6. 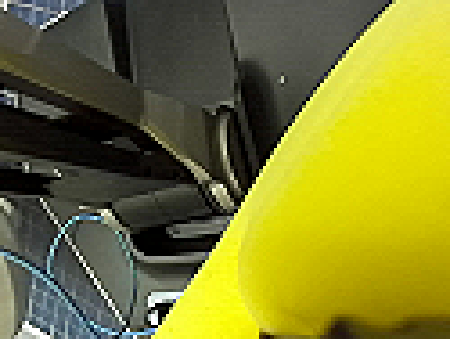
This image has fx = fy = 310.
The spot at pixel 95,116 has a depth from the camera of two hundred twenty-seven millimetres.
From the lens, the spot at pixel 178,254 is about four hundred twenty millimetres away.
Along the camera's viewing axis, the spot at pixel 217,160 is three hundred twenty-four millimetres out.
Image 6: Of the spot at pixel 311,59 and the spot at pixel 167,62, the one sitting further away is the spot at pixel 167,62.
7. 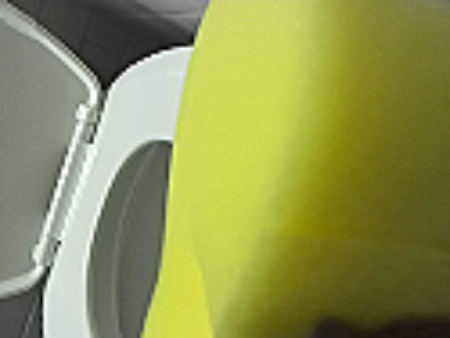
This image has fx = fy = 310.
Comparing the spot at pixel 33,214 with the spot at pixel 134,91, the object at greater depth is the spot at pixel 33,214.
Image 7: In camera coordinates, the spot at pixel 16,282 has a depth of four hundred five millimetres.
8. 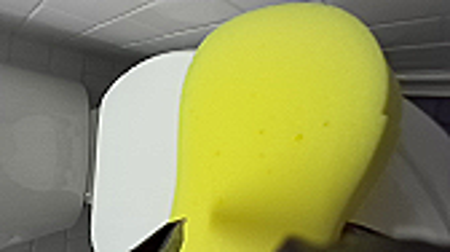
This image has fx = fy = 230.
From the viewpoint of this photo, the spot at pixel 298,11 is one hundred six millimetres away.
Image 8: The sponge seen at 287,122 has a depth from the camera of one hundred three millimetres.
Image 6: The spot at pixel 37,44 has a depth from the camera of one hundred eighty-five millimetres.
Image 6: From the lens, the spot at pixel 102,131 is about two hundred fifty millimetres away.
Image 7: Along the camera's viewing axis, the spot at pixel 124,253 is four hundred twenty-two millimetres out.
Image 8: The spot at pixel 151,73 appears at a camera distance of three hundred six millimetres.
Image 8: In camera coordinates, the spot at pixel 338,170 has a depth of ninety millimetres.
